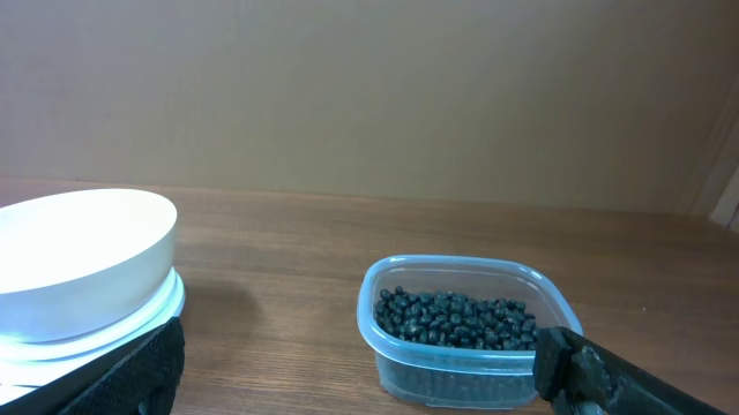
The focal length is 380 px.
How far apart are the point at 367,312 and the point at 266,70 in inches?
16.87

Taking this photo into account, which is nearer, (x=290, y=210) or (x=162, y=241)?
(x=162, y=241)

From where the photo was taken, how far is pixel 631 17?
50.3 cm

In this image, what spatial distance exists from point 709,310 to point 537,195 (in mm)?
271

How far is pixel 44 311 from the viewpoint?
247 millimetres

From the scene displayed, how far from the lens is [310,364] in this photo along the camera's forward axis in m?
0.317

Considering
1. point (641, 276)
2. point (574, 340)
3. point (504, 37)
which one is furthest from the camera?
point (504, 37)

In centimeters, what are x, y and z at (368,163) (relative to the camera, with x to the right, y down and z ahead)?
(0.5, -7.2, 61.3)

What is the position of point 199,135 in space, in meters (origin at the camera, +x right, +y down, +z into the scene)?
(-0.271, -0.116, 0.607)

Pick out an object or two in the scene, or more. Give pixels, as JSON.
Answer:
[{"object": "clear tub", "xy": [463, 334]}]

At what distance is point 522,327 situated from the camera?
29.3 centimetres

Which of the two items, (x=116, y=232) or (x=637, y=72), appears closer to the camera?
(x=116, y=232)

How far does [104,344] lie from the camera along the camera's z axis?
286 mm

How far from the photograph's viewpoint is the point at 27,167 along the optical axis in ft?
2.125

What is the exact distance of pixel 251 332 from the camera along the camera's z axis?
34.7cm

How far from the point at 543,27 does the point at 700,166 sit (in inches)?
13.61

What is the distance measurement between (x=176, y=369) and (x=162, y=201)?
0.310m

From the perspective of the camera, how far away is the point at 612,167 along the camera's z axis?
23.40 inches
